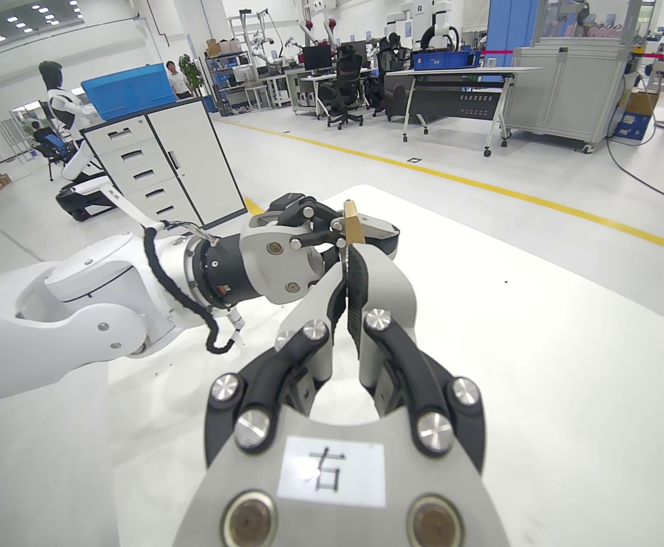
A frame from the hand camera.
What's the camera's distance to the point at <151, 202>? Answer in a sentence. Looking through the camera, the point at <151, 202> is about 63.7 inches away.
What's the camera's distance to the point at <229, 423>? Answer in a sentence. Looking through the camera, the point at <229, 423> is about 2.5 inches away.
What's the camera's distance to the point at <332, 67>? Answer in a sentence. Looking through the camera, the point at <332, 67> is about 151.1 inches away.
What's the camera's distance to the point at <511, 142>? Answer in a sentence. Looking through the camera, the point at <511, 142> is about 101.0 inches away.
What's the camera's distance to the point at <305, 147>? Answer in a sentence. Looking through the camera, the point at <305, 147> is about 130.5 inches away.
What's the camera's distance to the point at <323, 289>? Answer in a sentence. Looking through the camera, the point at <323, 289> is about 4.2 inches away.
